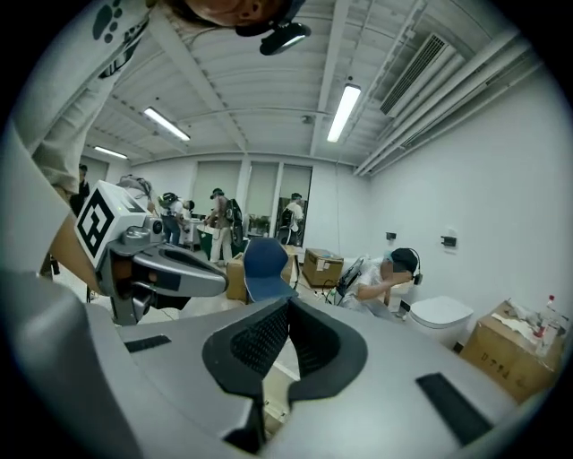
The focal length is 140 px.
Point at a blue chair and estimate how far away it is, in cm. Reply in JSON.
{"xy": [267, 263], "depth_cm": 133.3}
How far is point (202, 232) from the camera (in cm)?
285.0
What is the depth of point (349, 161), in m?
3.069
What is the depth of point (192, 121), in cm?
213.6
